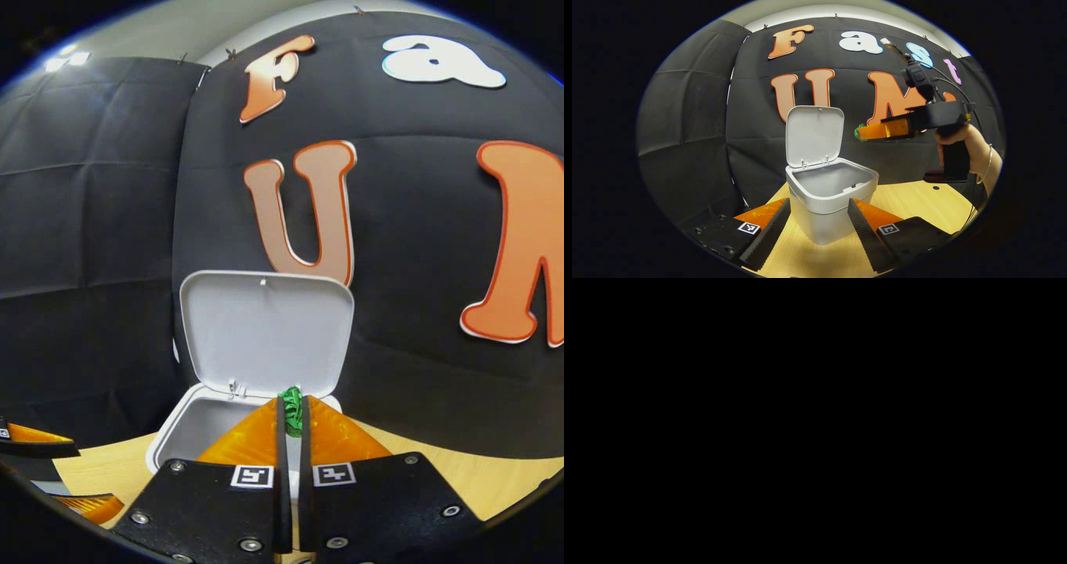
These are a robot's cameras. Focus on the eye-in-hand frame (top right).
Of the pair the point at column 831, row 183 and the point at column 804, row 127, the one farther out is the point at column 831, row 183.
A straight line from the garbage bin @ column 831, row 204 to the wooden bench @ column 911, row 200 would be 593mm long.
Judging by eye, the wooden bench @ column 911, row 200 is 471mm from the camera.
The segment joining the point at column 831, row 183 and the point at column 804, row 127 has a length of 291mm.
The garbage bin @ column 831, row 204 is at a depth of 218mm.
In this image, the depth of the point at column 795, row 163 is roughly 381mm.
The camera is separated from the point at column 766, row 194 by 741mm.
